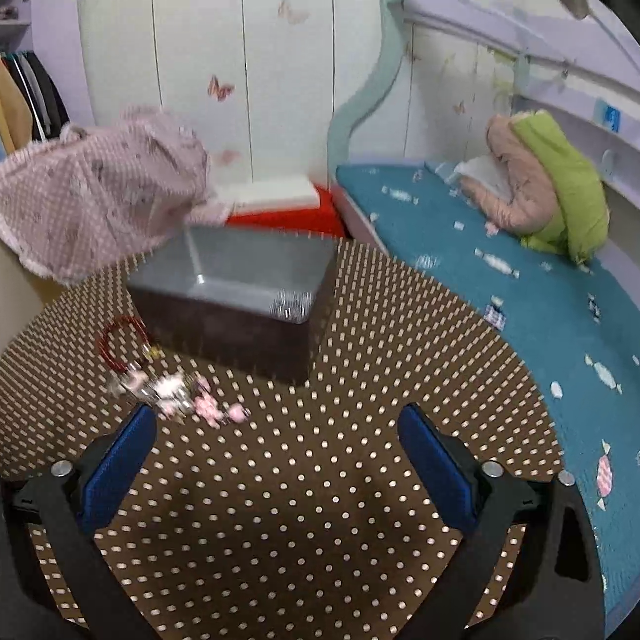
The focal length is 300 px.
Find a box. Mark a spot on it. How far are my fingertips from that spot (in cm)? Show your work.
Where the fingertips would meet: at (279, 404), depth ≈ 12.9 cm
Box: at (237, 305), depth ≈ 18.0 cm
Forward = object depth − fingertip depth = 18.0 − 12.9 = 5.1 cm
Right of the fingertips ≈ -2.5 cm
Down from the fingertips ≈ -4.6 cm
Distance = √(forward² + right² + down²) = √(5.1² + (-2.5)² + (-4.6)²) = 7.3 cm
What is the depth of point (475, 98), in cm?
102.7
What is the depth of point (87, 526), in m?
0.050
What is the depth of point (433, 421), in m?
0.184
